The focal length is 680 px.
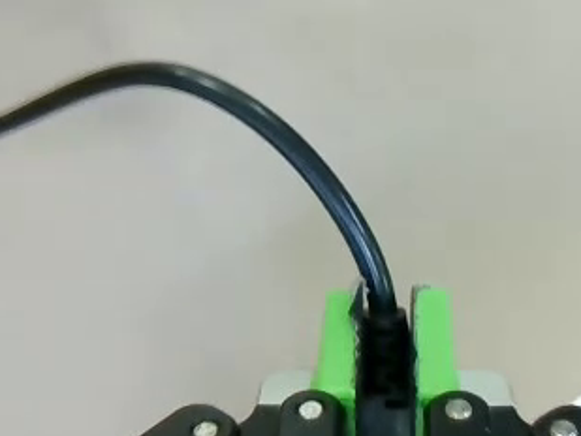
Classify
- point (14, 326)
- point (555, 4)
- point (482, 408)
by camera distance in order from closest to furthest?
1. point (482, 408)
2. point (555, 4)
3. point (14, 326)

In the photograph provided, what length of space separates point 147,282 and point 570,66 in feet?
0.828

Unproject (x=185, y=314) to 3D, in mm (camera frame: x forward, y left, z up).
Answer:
(355, 56, -51)

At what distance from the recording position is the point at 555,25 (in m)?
0.334

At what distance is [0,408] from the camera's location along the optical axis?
1.192 feet

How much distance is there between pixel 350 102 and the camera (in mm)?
340

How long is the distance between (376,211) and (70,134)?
164 mm

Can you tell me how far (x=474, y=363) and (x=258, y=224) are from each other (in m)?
0.139

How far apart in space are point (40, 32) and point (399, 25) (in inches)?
7.46

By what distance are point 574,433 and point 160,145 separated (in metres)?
0.280

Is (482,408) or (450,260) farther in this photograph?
(450,260)

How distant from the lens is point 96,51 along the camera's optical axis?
33.8 centimetres

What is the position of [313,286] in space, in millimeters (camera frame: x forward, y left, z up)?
(352, -11, -36)

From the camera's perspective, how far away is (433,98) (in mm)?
339

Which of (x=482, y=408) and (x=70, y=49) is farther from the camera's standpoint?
(x=70, y=49)

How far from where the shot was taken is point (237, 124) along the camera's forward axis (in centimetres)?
34.2

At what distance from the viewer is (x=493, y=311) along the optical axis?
353 millimetres

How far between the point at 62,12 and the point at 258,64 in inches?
4.29

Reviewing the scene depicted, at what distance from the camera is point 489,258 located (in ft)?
1.147

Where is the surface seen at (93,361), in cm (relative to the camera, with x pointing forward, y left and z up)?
(35.9, 10.8, -8.0)

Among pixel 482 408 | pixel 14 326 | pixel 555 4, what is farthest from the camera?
pixel 14 326

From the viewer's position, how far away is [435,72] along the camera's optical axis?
0.338m
